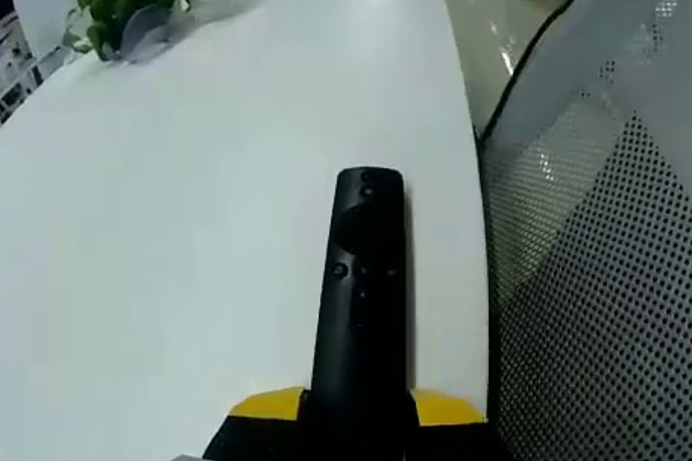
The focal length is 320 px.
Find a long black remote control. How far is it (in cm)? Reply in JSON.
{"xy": [354, 408], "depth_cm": 10.1}
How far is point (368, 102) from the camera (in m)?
0.240
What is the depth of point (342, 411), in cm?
10.0
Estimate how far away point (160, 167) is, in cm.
21.1
